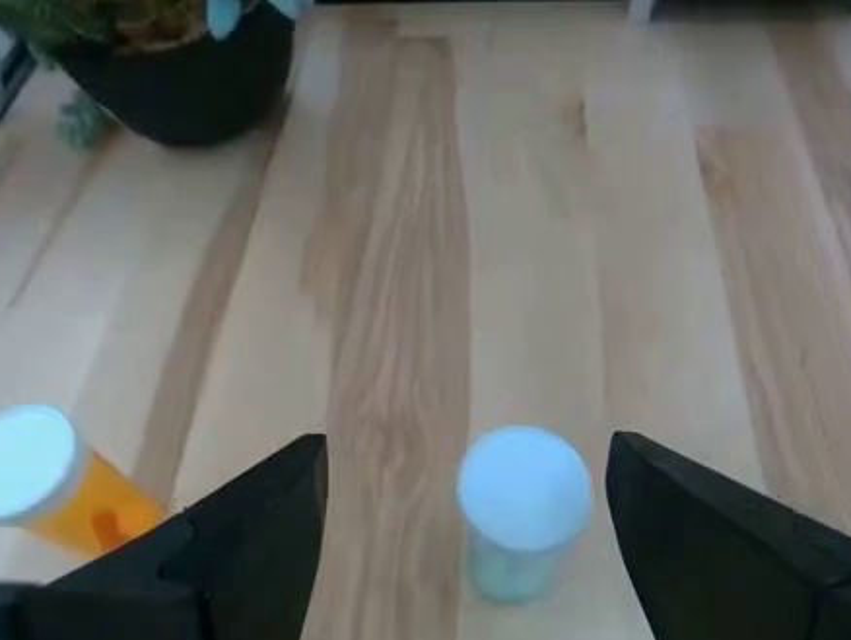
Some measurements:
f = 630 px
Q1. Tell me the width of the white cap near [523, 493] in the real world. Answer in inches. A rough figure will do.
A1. 1 in

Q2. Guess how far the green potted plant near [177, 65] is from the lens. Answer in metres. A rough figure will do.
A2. 0.23 m

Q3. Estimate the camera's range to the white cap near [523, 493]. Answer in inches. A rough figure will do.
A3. 5 in

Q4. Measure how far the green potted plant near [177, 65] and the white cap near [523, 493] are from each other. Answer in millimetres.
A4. 199 mm

